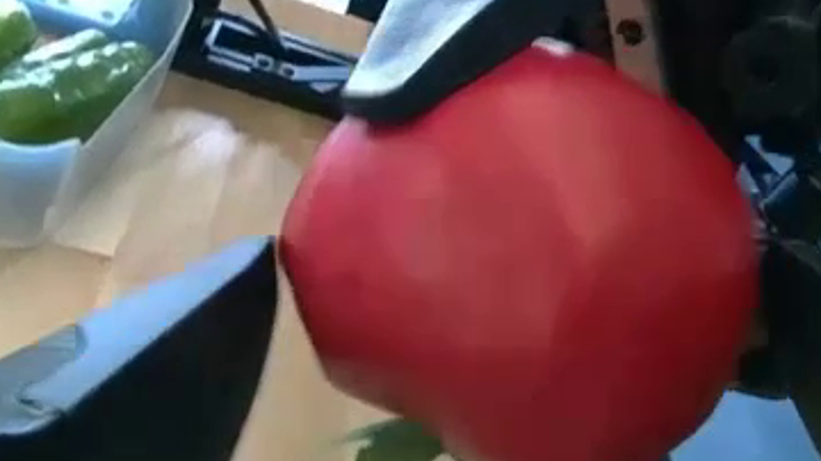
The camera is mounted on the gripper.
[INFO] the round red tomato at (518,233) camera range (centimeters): 9.0
